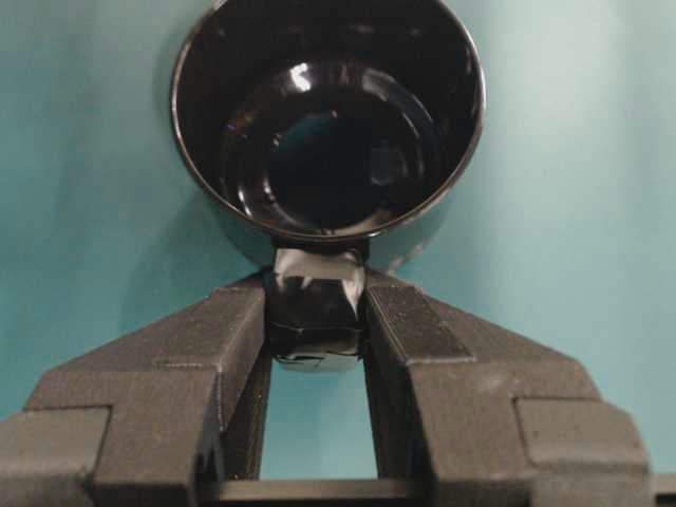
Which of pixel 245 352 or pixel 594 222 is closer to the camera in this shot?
pixel 245 352

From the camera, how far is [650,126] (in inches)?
8.39

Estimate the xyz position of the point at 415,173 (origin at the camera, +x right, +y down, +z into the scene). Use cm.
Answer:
(2.4, -2.0, 18.0)

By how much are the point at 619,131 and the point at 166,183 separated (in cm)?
14.3

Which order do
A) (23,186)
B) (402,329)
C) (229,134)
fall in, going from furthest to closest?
(23,186), (229,134), (402,329)

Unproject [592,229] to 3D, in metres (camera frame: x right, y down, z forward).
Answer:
(0.081, -0.006, 0.203)

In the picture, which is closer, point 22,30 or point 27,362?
point 27,362

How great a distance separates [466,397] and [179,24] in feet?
0.588

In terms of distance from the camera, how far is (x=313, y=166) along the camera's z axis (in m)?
0.185

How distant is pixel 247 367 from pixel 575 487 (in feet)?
0.190

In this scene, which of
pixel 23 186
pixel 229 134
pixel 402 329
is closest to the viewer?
pixel 402 329

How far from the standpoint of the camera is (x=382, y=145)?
185 millimetres

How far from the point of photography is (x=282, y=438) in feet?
0.608

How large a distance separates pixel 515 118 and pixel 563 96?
18mm

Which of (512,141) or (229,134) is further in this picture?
(512,141)

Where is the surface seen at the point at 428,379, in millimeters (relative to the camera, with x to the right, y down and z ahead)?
(14, 18, 90)

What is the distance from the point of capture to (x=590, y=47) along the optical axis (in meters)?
0.221

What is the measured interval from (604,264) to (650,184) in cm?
3.1

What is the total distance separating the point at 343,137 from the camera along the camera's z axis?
18.6cm

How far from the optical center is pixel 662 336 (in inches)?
7.64

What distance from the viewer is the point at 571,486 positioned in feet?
0.227

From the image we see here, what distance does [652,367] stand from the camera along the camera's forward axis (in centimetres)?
19.1

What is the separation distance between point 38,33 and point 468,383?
0.197m
